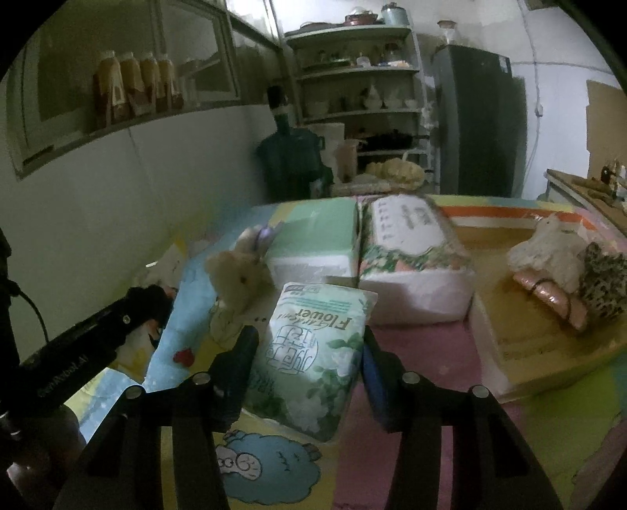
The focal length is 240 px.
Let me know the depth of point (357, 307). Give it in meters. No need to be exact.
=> Around 0.11 meters.
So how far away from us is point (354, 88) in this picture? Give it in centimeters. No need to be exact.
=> Around 159 centimeters.
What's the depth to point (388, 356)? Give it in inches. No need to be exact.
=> Around 3 inches.
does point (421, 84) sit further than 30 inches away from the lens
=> Yes.
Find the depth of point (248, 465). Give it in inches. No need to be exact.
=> Around 4 inches.
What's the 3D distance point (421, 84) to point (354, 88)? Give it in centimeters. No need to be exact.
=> Around 58 centimeters.
